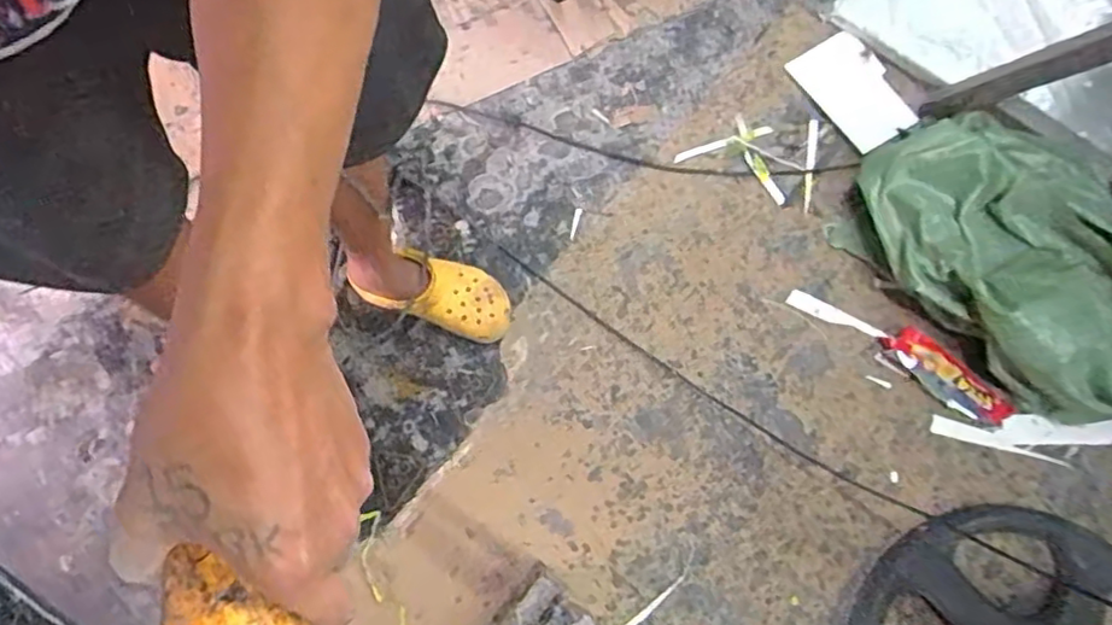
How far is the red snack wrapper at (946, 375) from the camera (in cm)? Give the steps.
Endpoints: (881, 337), (1000, 423)
Actual size: about 22.8 cm
Apparent size = sqrt((1000 - 881)^2 + (423 - 337)^2) = 147 px
Focal length: about 700 px
Distance from the camera = focal length * actual size / apparent size = 700 * 22.8 / 147 = 108.6 cm
